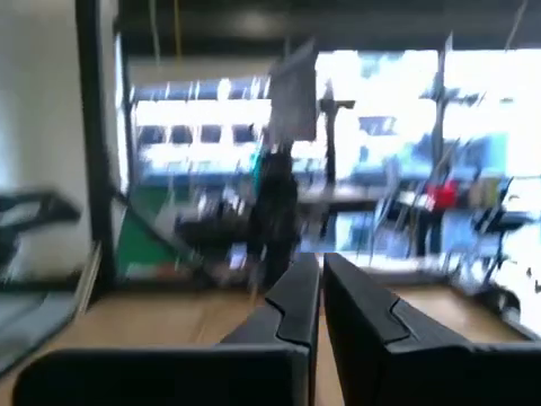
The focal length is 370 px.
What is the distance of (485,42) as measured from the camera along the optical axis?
11.098 feet

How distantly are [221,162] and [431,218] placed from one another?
190.3 cm

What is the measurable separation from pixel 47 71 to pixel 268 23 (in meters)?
1.837

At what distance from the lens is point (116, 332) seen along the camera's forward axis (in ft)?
2.007

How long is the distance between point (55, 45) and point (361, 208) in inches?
96.71

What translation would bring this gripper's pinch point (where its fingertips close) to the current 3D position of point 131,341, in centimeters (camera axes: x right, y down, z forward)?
(-23.3, 19.6, 47.1)

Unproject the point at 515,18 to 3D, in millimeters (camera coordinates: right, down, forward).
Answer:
(2329, -1753, 3330)

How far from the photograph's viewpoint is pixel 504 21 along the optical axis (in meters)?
3.334

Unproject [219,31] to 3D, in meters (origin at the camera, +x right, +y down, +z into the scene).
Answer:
(-0.455, -1.541, 3.304)

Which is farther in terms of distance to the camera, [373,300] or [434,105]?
[434,105]

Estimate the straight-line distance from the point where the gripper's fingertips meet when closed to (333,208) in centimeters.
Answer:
112.8

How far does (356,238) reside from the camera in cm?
340.0

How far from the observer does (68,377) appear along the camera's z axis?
0.036 metres

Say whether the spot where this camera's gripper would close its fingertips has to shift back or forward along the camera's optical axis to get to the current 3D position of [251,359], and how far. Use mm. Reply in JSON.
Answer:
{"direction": "back", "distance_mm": 73}

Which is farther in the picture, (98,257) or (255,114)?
(255,114)

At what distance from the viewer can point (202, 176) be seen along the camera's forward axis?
3.490 meters

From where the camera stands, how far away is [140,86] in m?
3.392

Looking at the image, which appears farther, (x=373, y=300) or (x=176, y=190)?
(x=176, y=190)

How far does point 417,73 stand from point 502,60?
826mm

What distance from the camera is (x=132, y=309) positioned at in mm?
702

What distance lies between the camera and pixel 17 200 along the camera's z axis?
80.0 cm

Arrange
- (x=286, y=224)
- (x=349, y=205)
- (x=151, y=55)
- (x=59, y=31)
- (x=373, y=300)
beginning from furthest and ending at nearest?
(x=151, y=55), (x=59, y=31), (x=349, y=205), (x=286, y=224), (x=373, y=300)

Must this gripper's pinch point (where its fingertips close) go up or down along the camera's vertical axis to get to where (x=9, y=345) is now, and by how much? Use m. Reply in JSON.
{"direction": "down", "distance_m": 0.199}

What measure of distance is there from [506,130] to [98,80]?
3925mm

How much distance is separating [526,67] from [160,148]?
3613mm

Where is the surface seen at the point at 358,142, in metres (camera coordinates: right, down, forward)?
(0.887, -0.601, 3.615)

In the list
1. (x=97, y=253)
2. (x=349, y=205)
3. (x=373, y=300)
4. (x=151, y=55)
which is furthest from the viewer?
(x=151, y=55)
